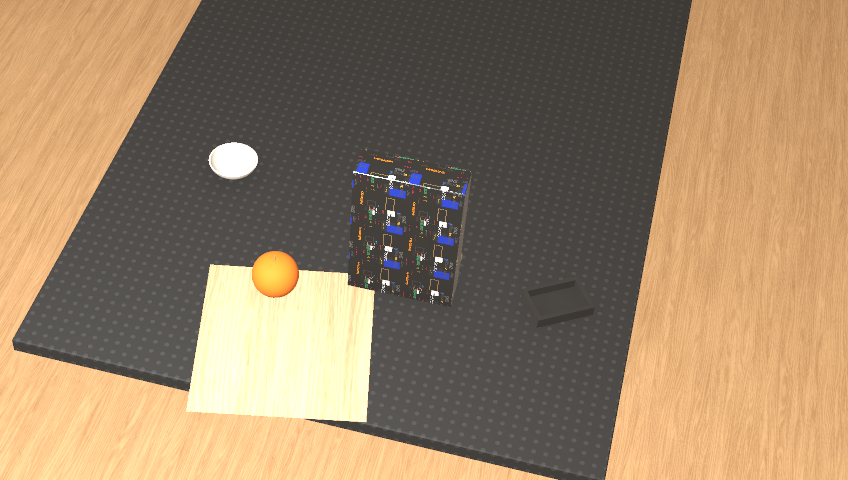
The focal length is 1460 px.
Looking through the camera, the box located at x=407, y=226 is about 237 centimetres away.
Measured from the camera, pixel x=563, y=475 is 229 centimetres away.
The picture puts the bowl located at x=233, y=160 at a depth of 269 centimetres.
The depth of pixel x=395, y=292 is 249 centimetres.
